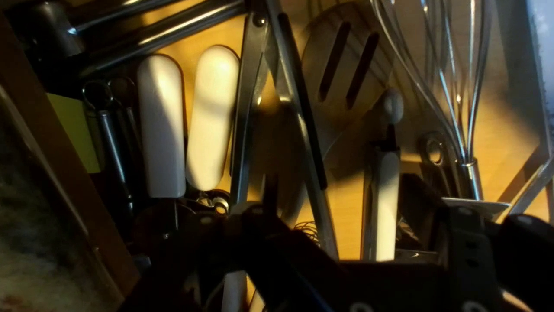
camera range to the whisk at x=454, y=95: 204 mm
the slotted turner at x=350, y=65 camera range: 198 mm
the slotted turner at x=350, y=65 to the whisk at x=454, y=95 straight line: 70 mm
Distance (the spot at pixel x=372, y=99, the spot at pixel x=375, y=66): 20 mm
the spot at pixel x=375, y=66 vs the spot at pixel x=42, y=103 nearer: the spot at pixel x=42, y=103
